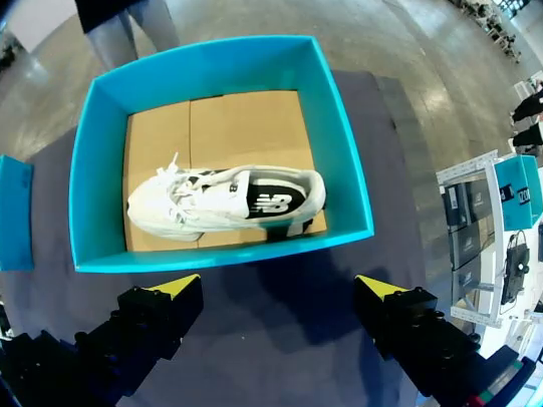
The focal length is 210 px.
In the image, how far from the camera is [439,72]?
1.50 meters

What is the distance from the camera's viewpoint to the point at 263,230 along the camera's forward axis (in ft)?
1.10

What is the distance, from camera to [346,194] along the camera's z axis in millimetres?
253

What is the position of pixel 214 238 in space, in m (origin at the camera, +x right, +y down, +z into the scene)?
(-0.091, 0.055, 0.326)

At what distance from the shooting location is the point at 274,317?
12.51 inches

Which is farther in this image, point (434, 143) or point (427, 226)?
point (434, 143)

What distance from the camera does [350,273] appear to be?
0.34 m

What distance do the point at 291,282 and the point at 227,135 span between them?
0.891 feet

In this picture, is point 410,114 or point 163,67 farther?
point 410,114

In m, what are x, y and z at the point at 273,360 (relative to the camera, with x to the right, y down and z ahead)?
(0.001, 0.283, 0.304)

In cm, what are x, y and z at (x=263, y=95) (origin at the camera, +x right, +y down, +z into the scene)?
(-1.7, -20.5, 36.6)

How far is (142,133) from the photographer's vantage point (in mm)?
337

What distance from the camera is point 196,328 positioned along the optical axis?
30.4 centimetres

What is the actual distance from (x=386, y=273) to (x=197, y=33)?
206.1 centimetres

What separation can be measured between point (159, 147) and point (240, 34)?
1633 mm

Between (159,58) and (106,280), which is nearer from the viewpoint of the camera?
(159,58)

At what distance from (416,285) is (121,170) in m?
0.63

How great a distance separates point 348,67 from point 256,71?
4.904 ft

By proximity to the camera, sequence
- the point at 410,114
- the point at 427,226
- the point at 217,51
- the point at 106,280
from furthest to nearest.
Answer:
the point at 410,114 > the point at 427,226 > the point at 106,280 > the point at 217,51

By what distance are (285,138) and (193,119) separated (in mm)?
174

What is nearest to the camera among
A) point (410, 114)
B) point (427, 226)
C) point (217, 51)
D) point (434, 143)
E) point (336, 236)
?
point (336, 236)

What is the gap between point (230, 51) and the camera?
0.829ft

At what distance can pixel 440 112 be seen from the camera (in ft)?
4.55
